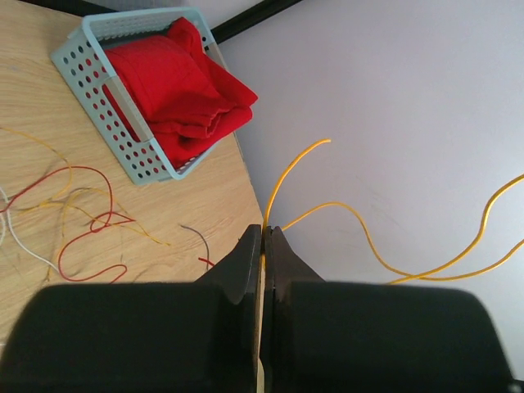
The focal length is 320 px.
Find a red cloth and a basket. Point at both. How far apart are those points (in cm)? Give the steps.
Red cloth: at (191, 102), depth ≈ 52.0 cm
Basket: at (80, 60), depth ≈ 37.0 cm
Gap across the image ≈ 9.8 cm
Depth gap = 52.0 − 37.0 = 15.0 cm
Straight-line distance = √(gap across the image² + depth gap²) = √(9.8² + 15.0²) = 17.9 cm
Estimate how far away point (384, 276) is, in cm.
79.4
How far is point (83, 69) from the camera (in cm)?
37.4
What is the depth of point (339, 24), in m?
0.67
